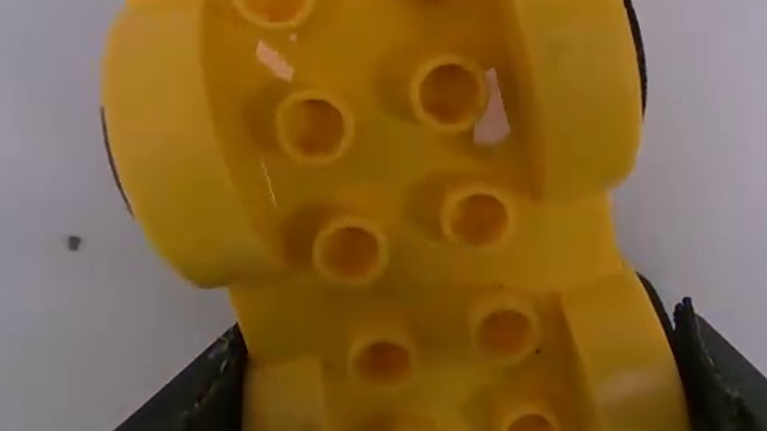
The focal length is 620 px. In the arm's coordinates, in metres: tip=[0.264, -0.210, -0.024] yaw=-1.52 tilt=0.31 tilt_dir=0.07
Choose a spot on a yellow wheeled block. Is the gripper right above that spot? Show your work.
Yellow wheeled block: pixel (374, 96)
Spot straight below the gripper: (437, 360)
Offset right in the image ~ -0.006 m
Offset up in the image ~ 0.042 m
Image right, in the arm's axes = (cos(yaw), sin(yaw)) = (cos(-1.52), sin(-1.52)) = (0.051, -0.999)
Image up, in the arm's axes = (-sin(yaw), cos(yaw)) = (0.999, 0.051)
Move = offset right * image right + offset up * image up = -0.006 * (0.051, -0.999) + 0.042 * (0.999, 0.051) = (0.042, 0.008) m
New position = tip + move = (0.264, -0.210) + (0.042, 0.008) = (0.306, -0.202) m
Distance to move = sqrt(0.042**2 + 0.008**2) = 0.043 m
Lined up (within 0.02 m)? 0.043 >= 0.02, so no
